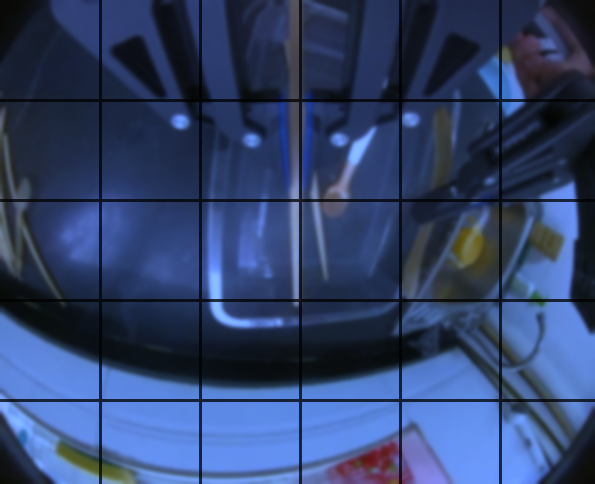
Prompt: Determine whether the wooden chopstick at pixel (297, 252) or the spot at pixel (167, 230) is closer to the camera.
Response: the wooden chopstick at pixel (297, 252)

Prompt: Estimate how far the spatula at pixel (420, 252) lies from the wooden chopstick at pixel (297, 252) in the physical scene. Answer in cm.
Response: roughly 8.7 cm

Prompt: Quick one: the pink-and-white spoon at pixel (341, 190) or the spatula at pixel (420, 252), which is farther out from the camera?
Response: the pink-and-white spoon

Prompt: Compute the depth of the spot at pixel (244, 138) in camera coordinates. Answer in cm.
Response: roughly 7.7 cm

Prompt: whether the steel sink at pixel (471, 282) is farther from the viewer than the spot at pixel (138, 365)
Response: yes

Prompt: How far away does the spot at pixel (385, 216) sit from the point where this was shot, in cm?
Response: roughly 23.9 cm

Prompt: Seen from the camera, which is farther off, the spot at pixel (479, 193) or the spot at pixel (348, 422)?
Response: the spot at pixel (348, 422)

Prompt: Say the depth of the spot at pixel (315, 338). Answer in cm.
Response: roughly 30.5 cm

